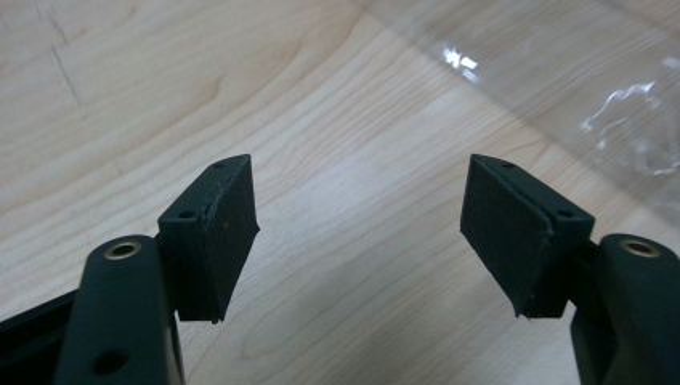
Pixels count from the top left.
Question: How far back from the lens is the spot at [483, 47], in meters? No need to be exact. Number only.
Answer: 0.19

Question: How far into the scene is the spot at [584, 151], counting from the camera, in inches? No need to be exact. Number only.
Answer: 6

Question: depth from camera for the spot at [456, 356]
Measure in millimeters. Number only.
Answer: 114

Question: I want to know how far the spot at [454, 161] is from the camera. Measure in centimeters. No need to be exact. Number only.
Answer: 15

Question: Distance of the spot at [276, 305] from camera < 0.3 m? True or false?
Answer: True

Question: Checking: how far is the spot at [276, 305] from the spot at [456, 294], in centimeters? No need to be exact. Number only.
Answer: 6

